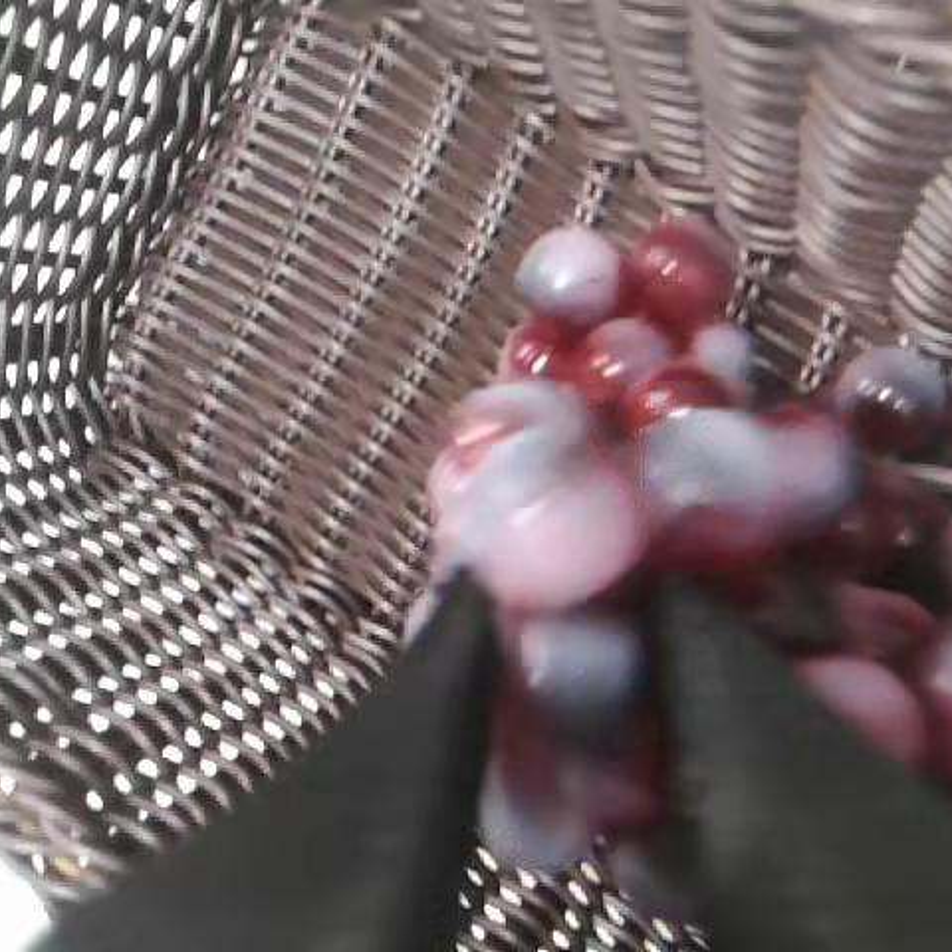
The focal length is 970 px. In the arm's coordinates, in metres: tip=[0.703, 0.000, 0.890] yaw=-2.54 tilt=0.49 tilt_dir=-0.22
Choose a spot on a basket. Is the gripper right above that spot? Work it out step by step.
Basket: pixel (248, 298)
Where the gripper would land: (582, 644)
Error right in the image: about -0.144 m
Error up in the image: about 0.054 m
Image right, in the arm's axes = (cos(yaw), sin(yaw)) = (cos(-2.54), sin(-2.54)) = (-0.824, -0.566)
Image up, in the arm's axes = (-sin(yaw), cos(yaw)) = (0.566, -0.824)
Move = error right * image right + error up * image up = -0.144 * (-0.824, -0.566) + 0.054 * (0.566, -0.824) = (0.149, 0.037) m
Target = tip + move = (0.703, 0.000) + (0.149, 0.037) = (0.852, 0.037) m
Length of the move = sqrt(0.149^2 + 0.037^2) = 0.154 m
Lined up (within 0.02 m)? 0.154 >= 0.02, so no
